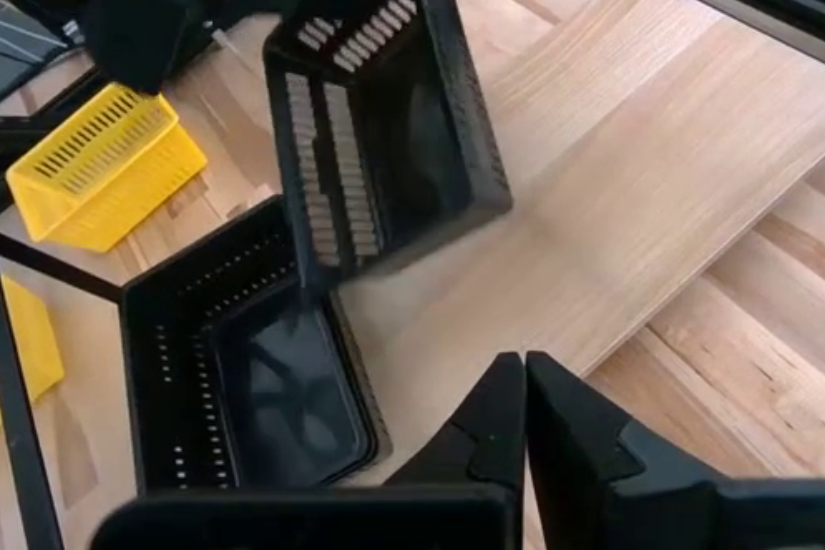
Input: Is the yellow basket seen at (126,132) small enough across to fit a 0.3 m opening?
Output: yes
